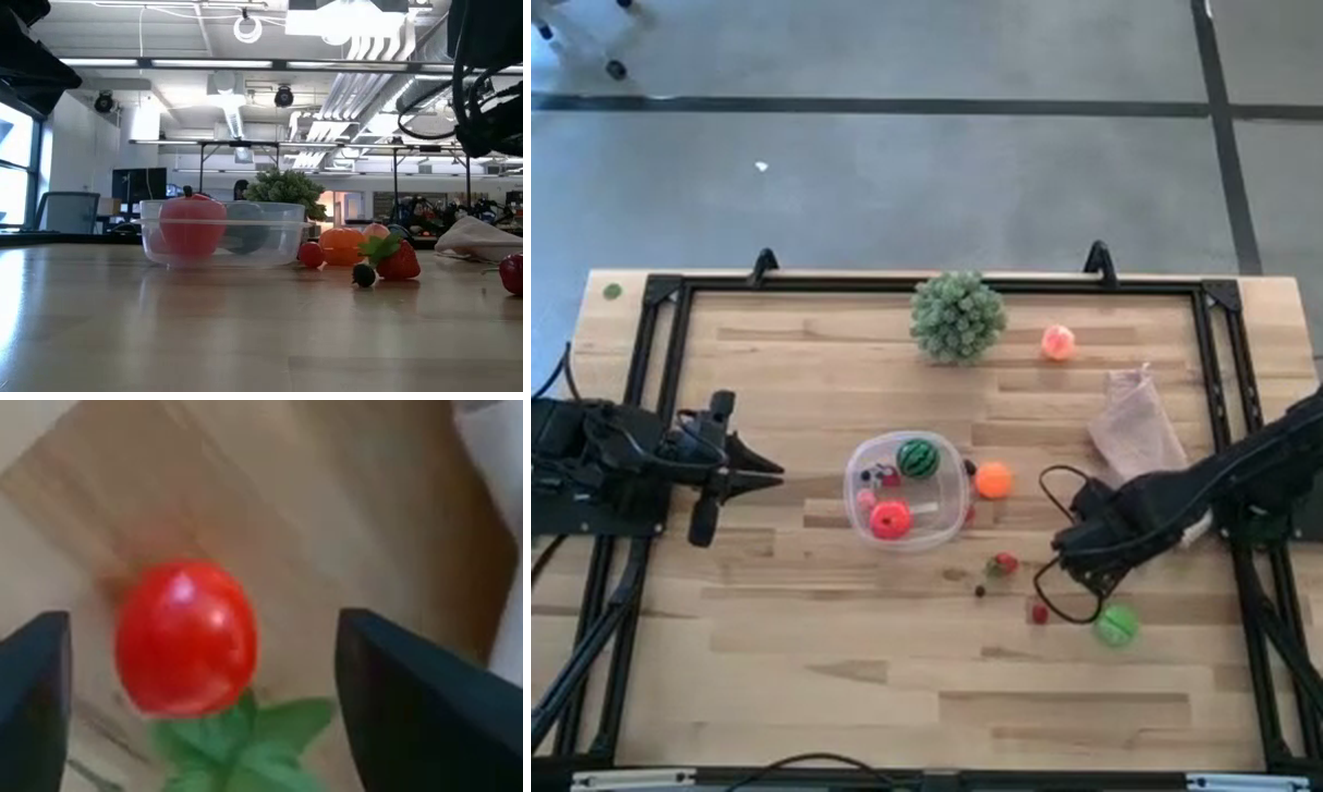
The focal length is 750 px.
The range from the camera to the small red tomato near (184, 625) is 12 centimetres.
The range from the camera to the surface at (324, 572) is 14 centimetres.
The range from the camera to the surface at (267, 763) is 16 centimetres.
